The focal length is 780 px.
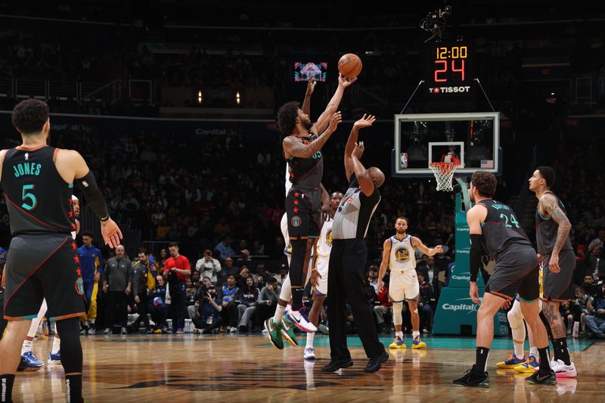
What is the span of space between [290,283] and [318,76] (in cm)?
1960

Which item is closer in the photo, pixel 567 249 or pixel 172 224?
pixel 567 249

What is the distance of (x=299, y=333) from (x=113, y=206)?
29.9 feet

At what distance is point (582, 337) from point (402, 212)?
28.4ft

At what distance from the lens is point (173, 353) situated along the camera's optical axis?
36.7ft

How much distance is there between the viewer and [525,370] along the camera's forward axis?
28.3 feet

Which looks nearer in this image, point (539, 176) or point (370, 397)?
point (370, 397)

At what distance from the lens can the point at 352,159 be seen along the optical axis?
26.9ft

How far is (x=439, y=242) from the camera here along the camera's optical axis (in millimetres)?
19078

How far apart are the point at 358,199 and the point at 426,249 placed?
498cm

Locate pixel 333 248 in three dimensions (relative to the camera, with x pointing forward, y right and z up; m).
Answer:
(8.40, 0.34, -0.51)

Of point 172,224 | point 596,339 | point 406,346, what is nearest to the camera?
point 406,346

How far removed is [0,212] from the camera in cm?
2139

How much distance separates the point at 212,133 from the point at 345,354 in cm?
1931

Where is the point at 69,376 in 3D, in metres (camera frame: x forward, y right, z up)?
(5.36, -1.61, -1.21)

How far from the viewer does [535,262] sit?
24.8 feet

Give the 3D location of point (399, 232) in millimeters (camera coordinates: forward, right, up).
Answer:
(13336, 1669, -533)

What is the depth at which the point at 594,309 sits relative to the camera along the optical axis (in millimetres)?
15820

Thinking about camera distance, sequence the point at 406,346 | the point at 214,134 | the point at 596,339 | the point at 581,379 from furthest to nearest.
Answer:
the point at 214,134, the point at 596,339, the point at 406,346, the point at 581,379

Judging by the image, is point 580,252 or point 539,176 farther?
point 580,252

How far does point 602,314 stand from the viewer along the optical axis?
15664mm

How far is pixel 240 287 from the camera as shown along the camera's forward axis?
704 inches

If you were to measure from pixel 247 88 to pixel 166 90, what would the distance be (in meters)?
2.77
